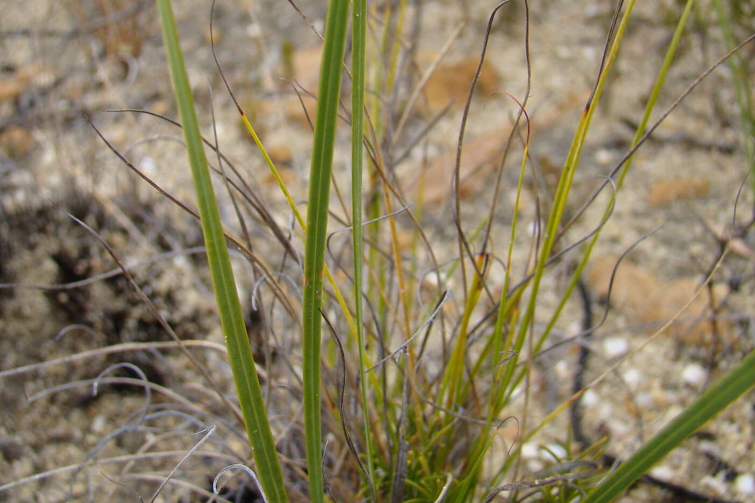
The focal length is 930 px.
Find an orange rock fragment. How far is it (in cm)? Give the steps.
Pixel: (660, 300)
Edges: (586, 271), (733, 333)
Size in pixels = sqrt((733 - 586)^2 + (333 - 271)^2) = 160 px
Actual size: about 6.9 cm
Depth = focal length * actual size / size in pixels = 930 * 6.9 / 160 = 40.1 cm
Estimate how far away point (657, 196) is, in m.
0.440
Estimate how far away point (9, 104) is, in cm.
53.1
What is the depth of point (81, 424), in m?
0.367
